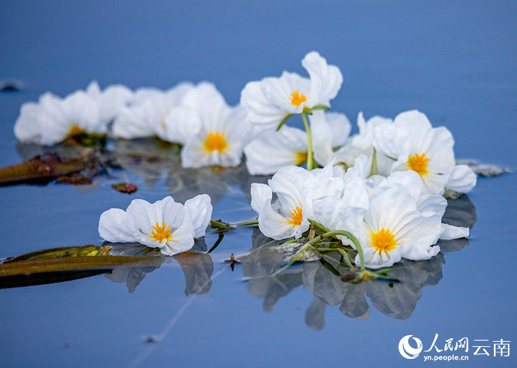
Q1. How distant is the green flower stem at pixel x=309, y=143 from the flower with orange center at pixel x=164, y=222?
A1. 9.7 centimetres

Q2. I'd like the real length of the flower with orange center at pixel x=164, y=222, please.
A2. 4.8 centimetres

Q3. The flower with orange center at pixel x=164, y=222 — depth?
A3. 35.5 centimetres

